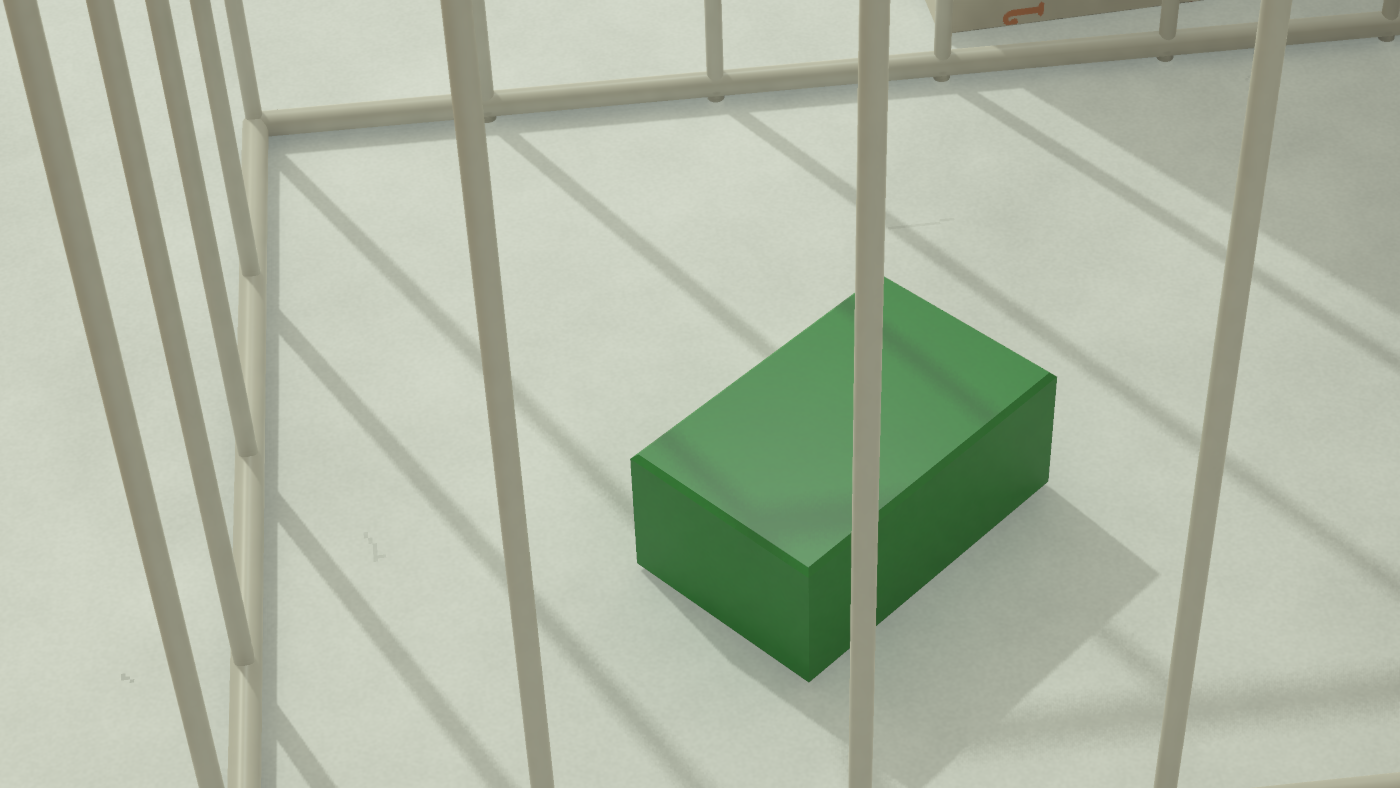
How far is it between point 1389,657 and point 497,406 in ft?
0.562

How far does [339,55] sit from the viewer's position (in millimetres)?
554

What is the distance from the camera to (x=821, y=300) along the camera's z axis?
1.624 feet

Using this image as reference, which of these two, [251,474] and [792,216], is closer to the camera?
[251,474]

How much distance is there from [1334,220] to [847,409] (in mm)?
124

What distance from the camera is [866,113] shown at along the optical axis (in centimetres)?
30.6

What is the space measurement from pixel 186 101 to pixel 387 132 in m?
0.126

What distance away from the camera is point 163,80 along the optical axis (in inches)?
16.03

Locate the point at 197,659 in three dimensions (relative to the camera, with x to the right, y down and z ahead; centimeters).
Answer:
(-8.1, 4.3, 43.6)

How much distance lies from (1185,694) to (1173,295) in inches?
5.01

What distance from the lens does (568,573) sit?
448 millimetres

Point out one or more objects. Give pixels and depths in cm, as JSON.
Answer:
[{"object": "block", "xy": [786, 474], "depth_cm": 42.6}]

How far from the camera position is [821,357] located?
0.445 meters

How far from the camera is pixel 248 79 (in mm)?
523

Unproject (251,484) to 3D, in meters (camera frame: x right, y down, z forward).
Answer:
(-0.075, 0.015, 0.457)

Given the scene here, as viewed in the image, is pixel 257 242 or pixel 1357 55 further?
pixel 1357 55

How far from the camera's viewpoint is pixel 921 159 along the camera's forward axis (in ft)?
1.719
